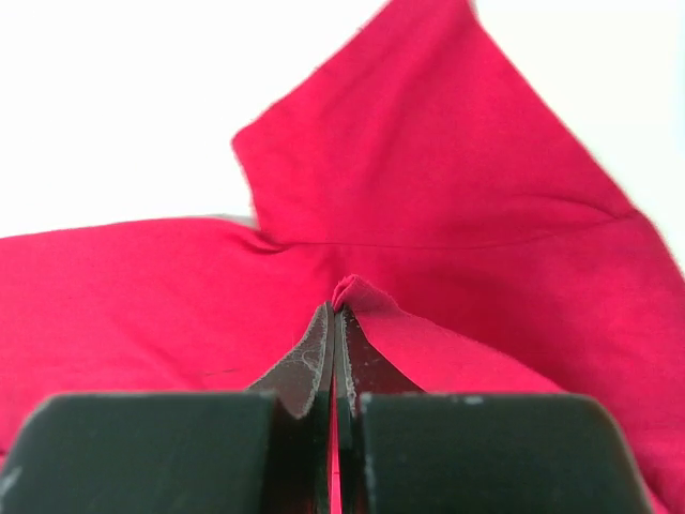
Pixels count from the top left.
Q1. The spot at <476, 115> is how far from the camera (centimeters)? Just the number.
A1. 23.1

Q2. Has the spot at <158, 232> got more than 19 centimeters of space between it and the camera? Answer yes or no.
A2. Yes

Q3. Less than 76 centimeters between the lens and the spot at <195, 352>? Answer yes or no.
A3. Yes

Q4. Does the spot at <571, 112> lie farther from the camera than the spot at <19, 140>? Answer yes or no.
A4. No

